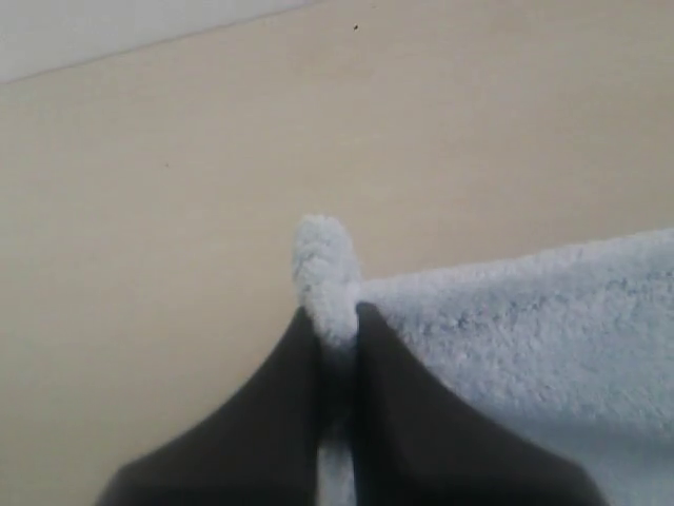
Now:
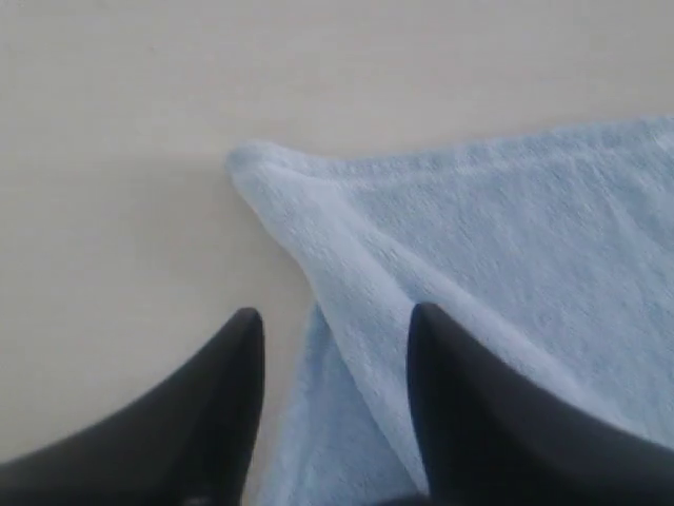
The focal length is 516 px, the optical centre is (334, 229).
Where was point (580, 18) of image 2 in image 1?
[575, 75]
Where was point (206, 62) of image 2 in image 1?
[224, 168]
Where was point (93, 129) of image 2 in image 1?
[124, 242]
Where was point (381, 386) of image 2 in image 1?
hidden
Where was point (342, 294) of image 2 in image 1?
hidden
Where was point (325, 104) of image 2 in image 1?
[335, 191]
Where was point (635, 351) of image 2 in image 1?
out of view
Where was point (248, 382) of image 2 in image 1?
on the gripper
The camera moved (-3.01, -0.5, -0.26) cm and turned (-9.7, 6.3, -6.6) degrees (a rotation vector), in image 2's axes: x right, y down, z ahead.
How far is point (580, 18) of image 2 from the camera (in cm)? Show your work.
Match in image 1: (575, 75)
Lens distortion: small
Without the rotation = (575, 75) rotated by (9.7, -6.3, 6.6) degrees = (542, 11)
Shift in x = 542 - 580 = -38 px
Pixels from centre = 542 - 334 = 208 px
Depth = (focal length * move right - pixels from centre * move ahead) / shift = (516 * (-3.01) - 208 * (-0.26)) / (-38) = (-1553.16 - (-54.08)) / (-38) = -1499.08 / (-38) = 39.4 cm
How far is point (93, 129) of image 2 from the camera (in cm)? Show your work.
Match in image 1: (124, 242)
Lens distortion: small
Without the rotation = (124, 242) rotated by (9.7, -6.3, 6.6) degrees = (56, 123)
Shift in x = 56 - 93 = -37 px
Pixels from centre = 56 - 334 = -278 px
Depth = (focal length * move right - pixels from centre * move ahead) / shift = (516 * (-3.01) - (-278) * (-0.26)) / (-37) = (-1553.16 - 72.28) / (-37) = -1625.44 / (-37) = 43.9 cm
